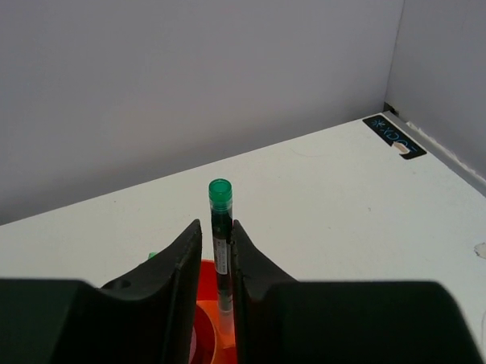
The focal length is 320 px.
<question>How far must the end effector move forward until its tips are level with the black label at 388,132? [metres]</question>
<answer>0.29 metres</answer>
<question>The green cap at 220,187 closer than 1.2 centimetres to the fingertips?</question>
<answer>nope</answer>
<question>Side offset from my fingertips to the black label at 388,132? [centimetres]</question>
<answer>right by 25 centimetres</answer>
